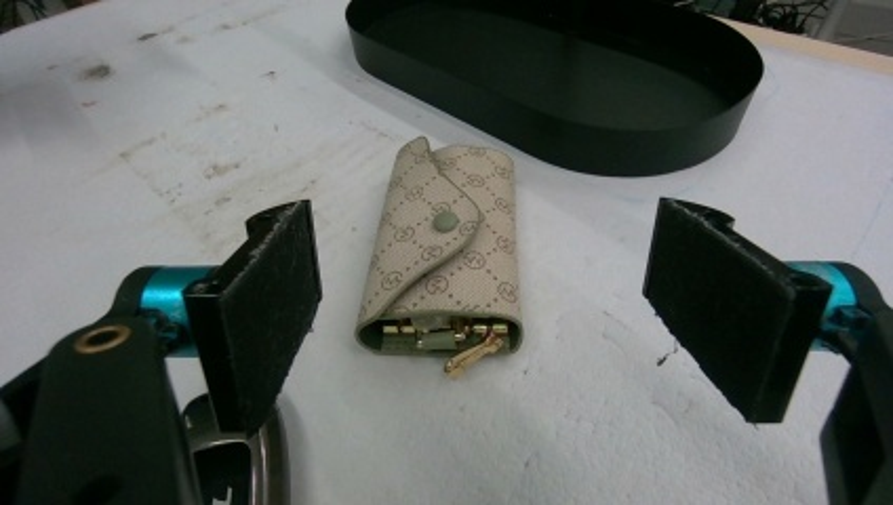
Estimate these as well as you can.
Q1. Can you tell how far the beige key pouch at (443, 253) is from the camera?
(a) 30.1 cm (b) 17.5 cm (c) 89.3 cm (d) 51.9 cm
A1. (b)

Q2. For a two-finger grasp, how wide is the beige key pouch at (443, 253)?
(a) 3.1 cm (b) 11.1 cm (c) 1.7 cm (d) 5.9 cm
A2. (d)

